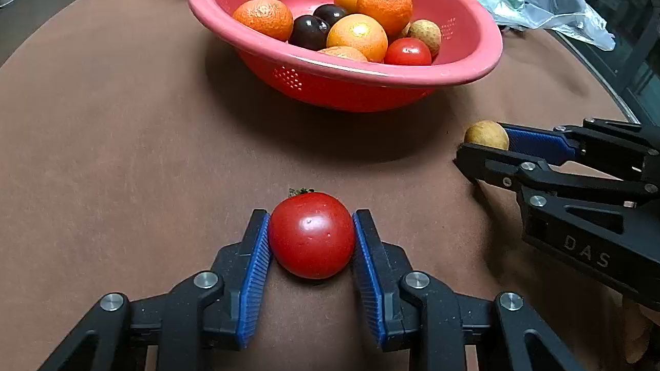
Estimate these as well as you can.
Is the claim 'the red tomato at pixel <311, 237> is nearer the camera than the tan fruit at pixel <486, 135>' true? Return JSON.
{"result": "yes"}
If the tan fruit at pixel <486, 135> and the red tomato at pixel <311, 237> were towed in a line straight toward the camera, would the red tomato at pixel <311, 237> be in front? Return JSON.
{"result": "yes"}
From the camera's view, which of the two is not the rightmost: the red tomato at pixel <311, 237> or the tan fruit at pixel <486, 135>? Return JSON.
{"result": "the red tomato"}
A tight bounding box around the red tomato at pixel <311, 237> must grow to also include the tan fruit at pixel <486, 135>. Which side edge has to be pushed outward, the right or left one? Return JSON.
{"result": "right"}
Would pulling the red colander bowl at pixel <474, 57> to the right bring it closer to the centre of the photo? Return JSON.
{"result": "no"}
